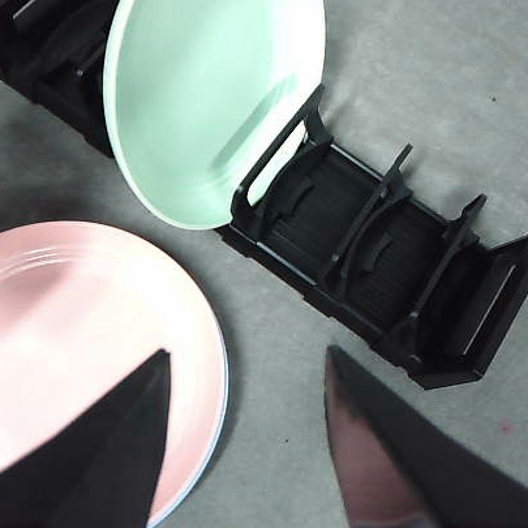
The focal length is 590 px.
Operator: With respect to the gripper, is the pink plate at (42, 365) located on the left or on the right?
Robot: Left, judging by the image.
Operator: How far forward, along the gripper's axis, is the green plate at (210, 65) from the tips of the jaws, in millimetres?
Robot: About 297 mm along the axis.
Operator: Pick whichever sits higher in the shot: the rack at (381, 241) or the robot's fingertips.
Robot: In the shot, the rack at (381, 241) appears higher than the robot's fingertips.
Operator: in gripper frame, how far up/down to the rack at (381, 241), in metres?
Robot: The gripper should go 0.098 m down.
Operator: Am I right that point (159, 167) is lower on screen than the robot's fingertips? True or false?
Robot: False.
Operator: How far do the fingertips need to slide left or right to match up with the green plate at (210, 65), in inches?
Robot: 0.9 in left, more or less.
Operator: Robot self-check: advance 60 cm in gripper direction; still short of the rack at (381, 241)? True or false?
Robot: false
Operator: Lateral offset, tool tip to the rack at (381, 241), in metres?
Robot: That's 0.101 m right.
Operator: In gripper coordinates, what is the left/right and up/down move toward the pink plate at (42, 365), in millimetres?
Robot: You'd move 134 mm left and 153 mm down.
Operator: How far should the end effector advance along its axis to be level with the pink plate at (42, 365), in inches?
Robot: 8.8 in ahead.
